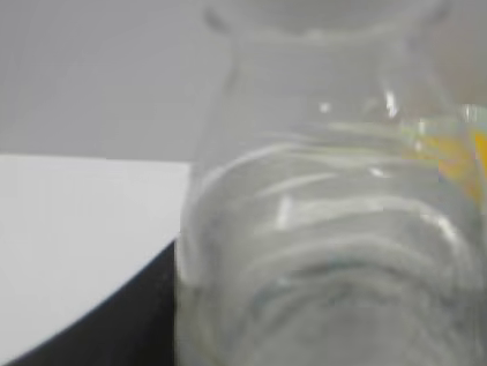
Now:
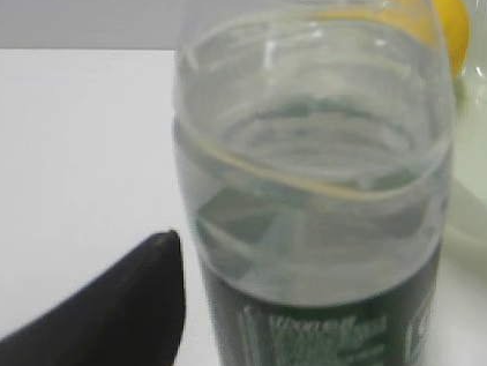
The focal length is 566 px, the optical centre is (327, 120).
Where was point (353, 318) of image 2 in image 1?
out of view
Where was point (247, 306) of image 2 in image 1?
out of view
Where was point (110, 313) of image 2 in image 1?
on the gripper
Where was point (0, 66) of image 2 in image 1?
[76, 175]
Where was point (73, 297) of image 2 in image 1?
on the gripper
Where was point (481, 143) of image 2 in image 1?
out of view
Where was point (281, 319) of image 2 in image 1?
out of view
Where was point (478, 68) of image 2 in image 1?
out of view
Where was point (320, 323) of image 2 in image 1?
out of view
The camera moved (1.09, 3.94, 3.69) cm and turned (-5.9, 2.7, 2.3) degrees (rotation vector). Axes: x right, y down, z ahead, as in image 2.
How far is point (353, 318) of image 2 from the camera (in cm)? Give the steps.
In image 1: out of view, so can't triangulate
Depth ≈ 11.9 cm
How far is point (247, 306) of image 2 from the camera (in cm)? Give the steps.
In image 1: out of view, so can't triangulate
Depth ≈ 12.1 cm
